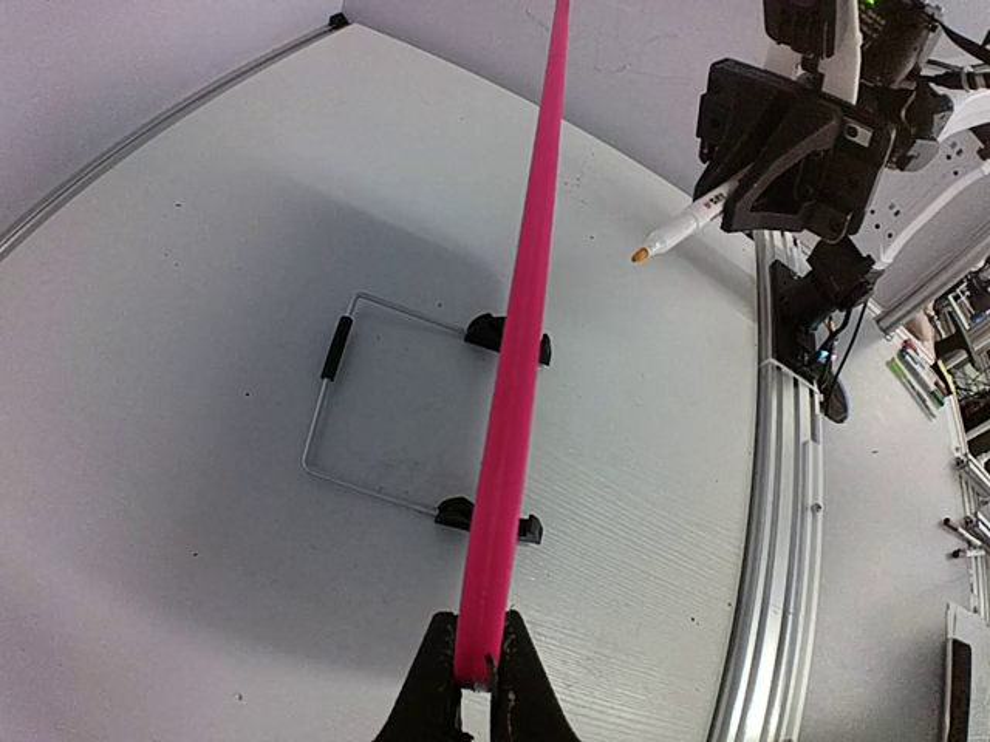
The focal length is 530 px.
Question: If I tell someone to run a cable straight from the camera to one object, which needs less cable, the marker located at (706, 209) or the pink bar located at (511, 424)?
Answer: The pink bar

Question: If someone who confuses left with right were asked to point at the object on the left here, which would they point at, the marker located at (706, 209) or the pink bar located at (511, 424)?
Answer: The marker

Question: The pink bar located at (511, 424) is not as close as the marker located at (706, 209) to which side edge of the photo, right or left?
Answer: Right

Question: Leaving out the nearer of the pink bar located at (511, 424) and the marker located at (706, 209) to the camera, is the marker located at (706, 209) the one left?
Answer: Yes

